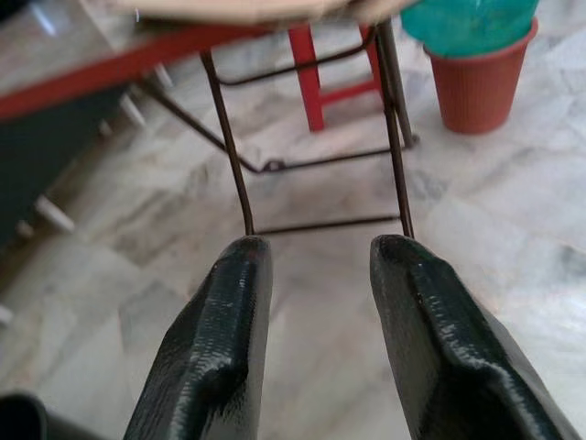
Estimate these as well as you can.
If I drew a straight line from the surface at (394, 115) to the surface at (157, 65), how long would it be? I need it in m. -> 0.574 m
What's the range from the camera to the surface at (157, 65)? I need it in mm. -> 260 mm
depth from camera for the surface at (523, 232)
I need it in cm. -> 86.1 cm
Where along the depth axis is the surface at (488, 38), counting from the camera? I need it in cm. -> 88.0 cm
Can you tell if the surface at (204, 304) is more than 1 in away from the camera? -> yep
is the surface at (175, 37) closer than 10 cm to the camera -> nope
